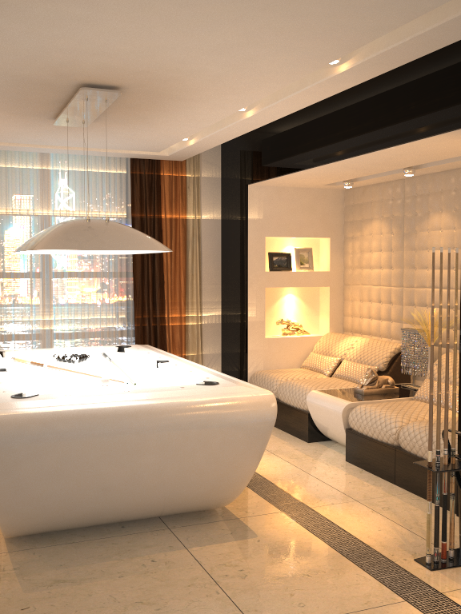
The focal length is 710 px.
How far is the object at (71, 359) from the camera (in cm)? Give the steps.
Endpoints: (53, 356), (89, 356)
Physical span: about 28.1 cm
Apparent span = 89 - 53 = 36 px
Depth = focal length * physical span / apparent span = 710 * 28.1 / 36 = 554.2 cm
